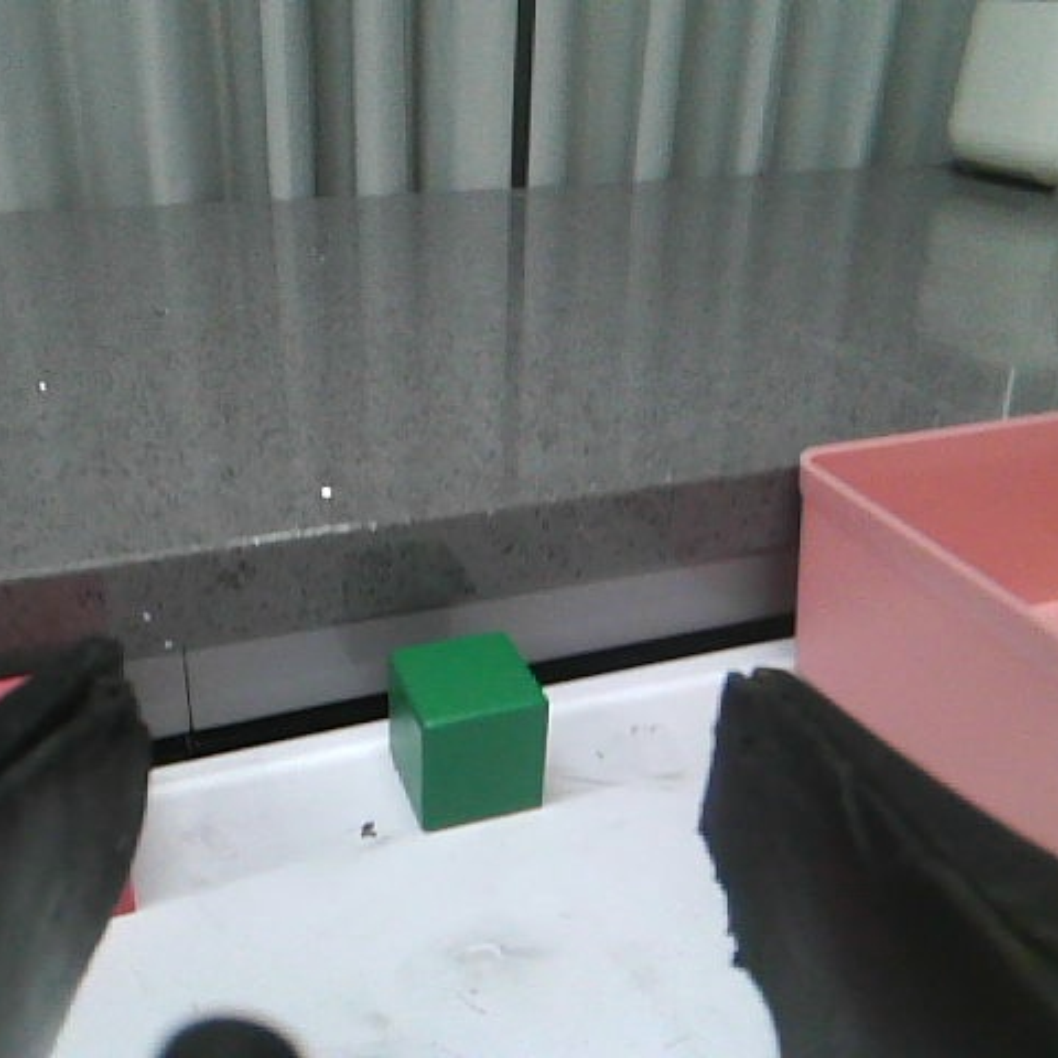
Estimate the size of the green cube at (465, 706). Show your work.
Physical span ≈ 6.6 cm
Edges: (453, 640), (486, 818)
Apparent span = √((486 − 453)² + (818 − 640)²) = 181 px
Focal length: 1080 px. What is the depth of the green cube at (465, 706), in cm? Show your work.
Distance = focal length × physical span ÷ apparent span = 1080 × 6.6 ÷ 181 = 39.4 cm
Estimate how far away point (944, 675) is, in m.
0.39
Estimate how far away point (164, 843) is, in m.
0.39
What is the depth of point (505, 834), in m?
0.40
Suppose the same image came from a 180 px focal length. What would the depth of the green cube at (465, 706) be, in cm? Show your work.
Distance = focal length × physical span ÷ apparent span = 180 × 6.6 ÷ 181 = 6.6 cm
